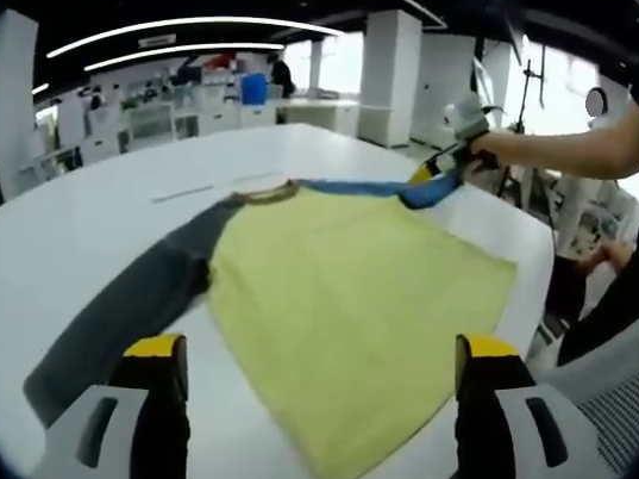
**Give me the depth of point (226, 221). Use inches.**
14.3 inches.

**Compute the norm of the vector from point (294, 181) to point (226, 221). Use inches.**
6.8 inches.

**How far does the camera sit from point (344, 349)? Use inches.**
8.1 inches.

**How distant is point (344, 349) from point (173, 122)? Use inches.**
90.1 inches.

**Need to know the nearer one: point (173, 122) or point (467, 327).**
Point (467, 327).

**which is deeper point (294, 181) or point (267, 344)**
Point (294, 181).

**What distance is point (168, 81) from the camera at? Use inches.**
165.9 inches.

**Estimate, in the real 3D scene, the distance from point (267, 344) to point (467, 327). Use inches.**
8.0 inches.

